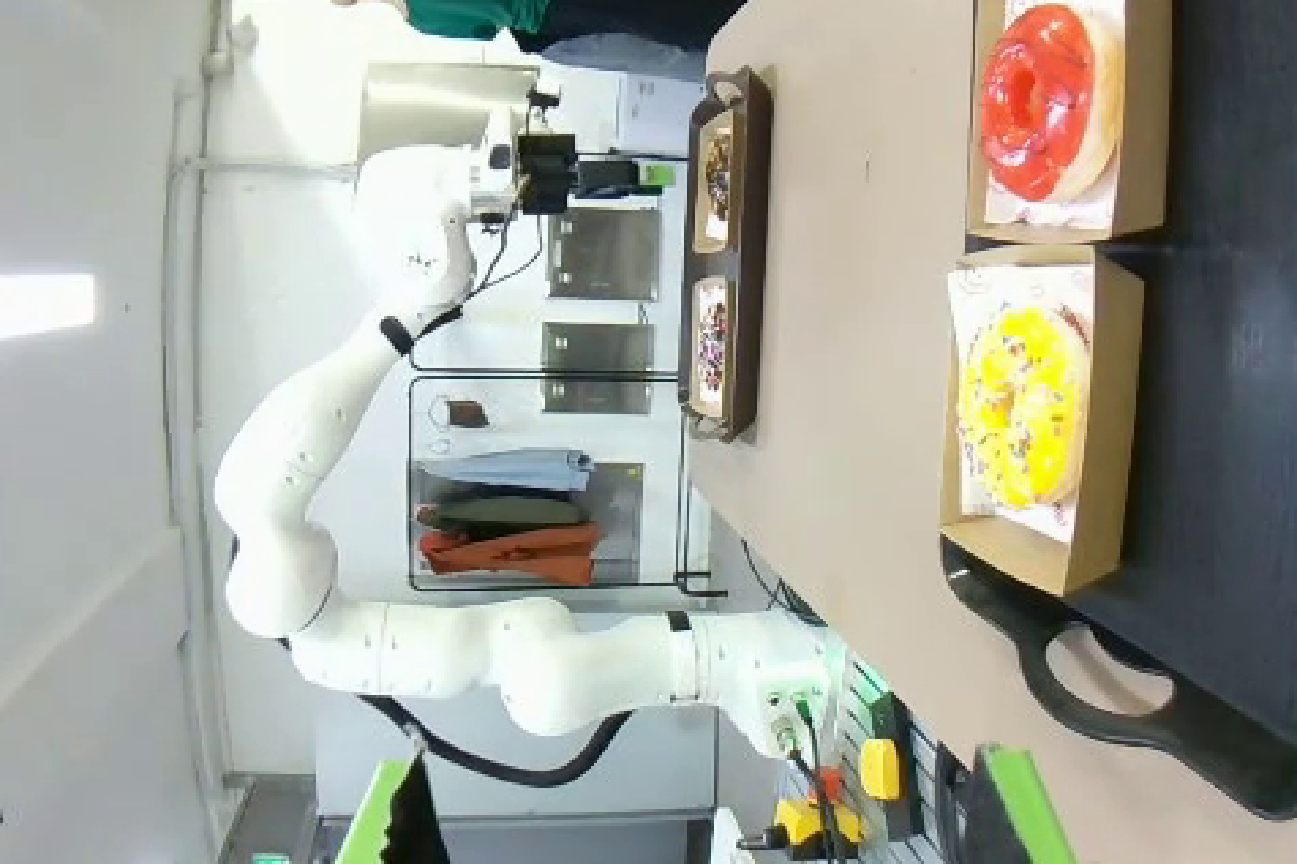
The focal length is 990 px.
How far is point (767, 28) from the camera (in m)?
0.937
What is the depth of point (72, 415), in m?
2.785
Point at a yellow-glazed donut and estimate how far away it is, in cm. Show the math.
Pixel: (1023, 369)
Edge pixels: (1023, 306), (1023, 508)
Size in pixels = 508 − 306 = 202 px
True size ≈ 9.2 cm
Depth = focal length × true size / size in pixels = 990 × 9.2 / 202 = 45.1 cm
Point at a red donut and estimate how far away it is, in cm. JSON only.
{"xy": [1047, 74], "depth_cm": 37.9}
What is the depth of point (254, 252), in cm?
400.5
